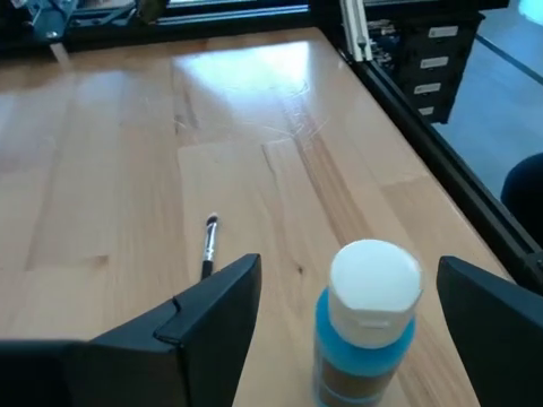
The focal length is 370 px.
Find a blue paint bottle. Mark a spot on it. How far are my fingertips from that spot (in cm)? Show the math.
Where the fingertips would meet: pixel (348, 271), depth ≈ 11.0 cm
Blue paint bottle: pixel (370, 295), depth ≈ 10.1 cm
Forward = object depth − fingertip depth = 10.1 − 11.0 = -0.9 cm
Right of the fingertips ≈ 0.5 cm
Down from the fingertips ≈ 0.5 cm
Straight-line distance = √(forward² + right² + down²) = √((-0.9)² + 0.5² + 0.5²) = 1.1 cm
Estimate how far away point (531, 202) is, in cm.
60.1
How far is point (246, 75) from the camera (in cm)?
38.2
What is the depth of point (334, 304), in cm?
10.6
